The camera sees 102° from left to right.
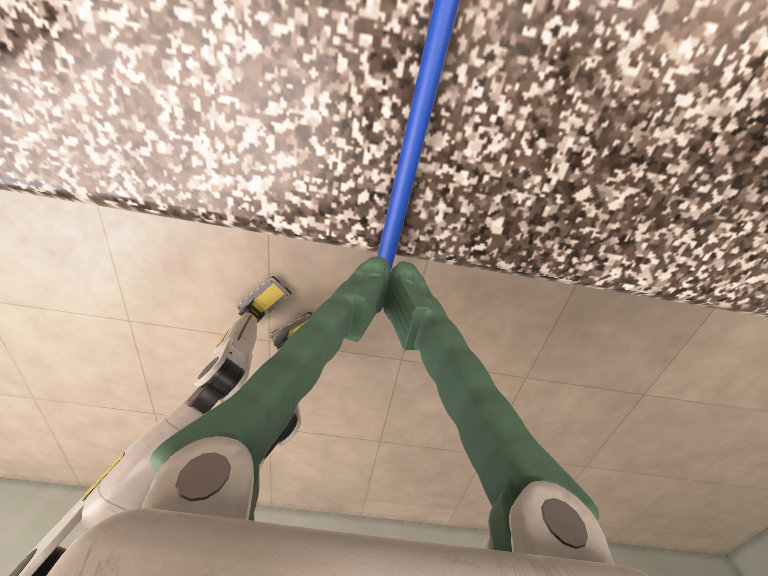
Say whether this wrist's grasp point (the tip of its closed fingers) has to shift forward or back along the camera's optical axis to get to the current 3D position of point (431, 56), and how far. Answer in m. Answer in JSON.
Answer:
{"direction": "back", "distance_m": 0.021}

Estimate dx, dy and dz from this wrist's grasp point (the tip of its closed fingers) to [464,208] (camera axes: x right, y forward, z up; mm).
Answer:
(51, 27, 50)

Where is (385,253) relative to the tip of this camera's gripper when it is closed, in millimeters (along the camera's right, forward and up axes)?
(-1, 31, 21)

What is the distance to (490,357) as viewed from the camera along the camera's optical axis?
1.403 meters

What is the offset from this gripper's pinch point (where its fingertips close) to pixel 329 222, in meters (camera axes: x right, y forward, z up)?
(-0.039, 0.033, 0.042)

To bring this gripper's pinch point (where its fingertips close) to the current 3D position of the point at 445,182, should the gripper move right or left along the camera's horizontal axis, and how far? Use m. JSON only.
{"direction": "right", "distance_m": 0.037}

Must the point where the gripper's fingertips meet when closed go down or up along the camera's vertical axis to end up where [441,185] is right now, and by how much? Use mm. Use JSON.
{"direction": "up", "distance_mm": 63}

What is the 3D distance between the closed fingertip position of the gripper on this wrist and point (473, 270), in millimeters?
1077

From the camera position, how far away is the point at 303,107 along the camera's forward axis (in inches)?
6.99

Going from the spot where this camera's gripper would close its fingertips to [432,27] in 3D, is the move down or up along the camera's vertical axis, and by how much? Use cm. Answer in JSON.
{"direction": "up", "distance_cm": 12.5}

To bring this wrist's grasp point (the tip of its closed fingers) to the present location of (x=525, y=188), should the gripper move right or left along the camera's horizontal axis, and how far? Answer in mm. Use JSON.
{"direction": "right", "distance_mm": 89}

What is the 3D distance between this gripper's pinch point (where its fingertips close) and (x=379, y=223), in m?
0.053

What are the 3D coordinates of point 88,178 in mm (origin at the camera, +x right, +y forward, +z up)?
(-190, 199, 70)

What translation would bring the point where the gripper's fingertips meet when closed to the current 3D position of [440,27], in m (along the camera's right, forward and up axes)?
(0.026, -0.026, 0.124)

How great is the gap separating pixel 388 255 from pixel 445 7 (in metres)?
0.130

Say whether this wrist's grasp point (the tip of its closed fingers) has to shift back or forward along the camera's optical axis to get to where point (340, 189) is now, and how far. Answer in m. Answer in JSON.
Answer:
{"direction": "forward", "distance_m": 0.023}

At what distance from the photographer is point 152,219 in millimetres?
1117

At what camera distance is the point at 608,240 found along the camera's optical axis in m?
0.213
